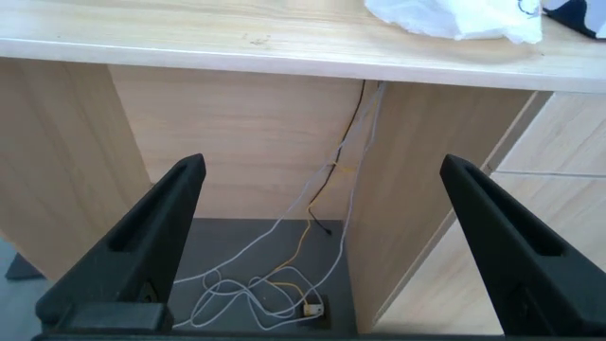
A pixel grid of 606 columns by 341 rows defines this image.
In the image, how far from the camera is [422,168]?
66.0 centimetres

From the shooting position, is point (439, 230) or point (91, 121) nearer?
point (439, 230)

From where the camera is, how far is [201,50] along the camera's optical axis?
0.999ft

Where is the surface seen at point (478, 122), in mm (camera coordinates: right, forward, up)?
(269, 488, 82)

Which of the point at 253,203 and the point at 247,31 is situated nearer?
the point at 247,31

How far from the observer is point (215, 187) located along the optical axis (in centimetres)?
118.6

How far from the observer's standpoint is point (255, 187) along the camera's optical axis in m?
1.193

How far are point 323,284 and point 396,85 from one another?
0.745m

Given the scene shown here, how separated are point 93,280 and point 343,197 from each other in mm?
1190

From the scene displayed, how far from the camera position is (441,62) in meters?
0.329

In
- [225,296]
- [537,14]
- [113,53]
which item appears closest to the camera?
[113,53]

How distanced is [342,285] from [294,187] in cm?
40.2

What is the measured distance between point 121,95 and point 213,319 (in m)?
0.761

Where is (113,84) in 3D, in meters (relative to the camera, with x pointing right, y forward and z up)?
(-0.513, 0.869, 0.249)

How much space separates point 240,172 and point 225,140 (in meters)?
0.150

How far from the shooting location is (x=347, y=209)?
4.124 ft

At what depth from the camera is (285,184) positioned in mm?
1184

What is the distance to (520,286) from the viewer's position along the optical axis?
3.40 inches

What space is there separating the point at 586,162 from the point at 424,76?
30.3 centimetres

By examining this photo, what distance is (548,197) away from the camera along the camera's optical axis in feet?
1.629

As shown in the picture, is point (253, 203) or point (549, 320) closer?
point (549, 320)

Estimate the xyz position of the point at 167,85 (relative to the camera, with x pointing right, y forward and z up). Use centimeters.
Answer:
(-36.9, 87.7, 24.9)

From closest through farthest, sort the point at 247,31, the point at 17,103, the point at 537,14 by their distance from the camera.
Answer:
the point at 247,31
the point at 537,14
the point at 17,103
